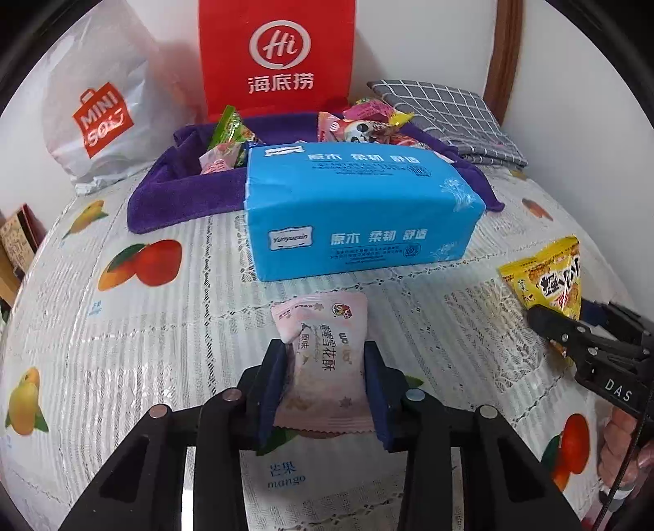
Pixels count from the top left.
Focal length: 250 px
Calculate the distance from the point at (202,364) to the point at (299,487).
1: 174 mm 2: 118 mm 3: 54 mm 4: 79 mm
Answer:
4: 79 mm
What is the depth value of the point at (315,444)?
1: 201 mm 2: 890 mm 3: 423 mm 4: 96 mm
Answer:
4: 96 mm
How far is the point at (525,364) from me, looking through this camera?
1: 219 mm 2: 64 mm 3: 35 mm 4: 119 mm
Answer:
4: 119 mm
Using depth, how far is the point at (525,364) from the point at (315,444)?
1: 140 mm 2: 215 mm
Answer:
1: 140 mm
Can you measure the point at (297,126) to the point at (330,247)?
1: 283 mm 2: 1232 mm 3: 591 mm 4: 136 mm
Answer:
1: 283 mm
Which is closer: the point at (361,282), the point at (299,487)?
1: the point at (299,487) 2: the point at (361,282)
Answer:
1: the point at (299,487)
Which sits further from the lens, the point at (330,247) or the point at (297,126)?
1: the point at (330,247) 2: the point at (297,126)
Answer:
2: the point at (297,126)
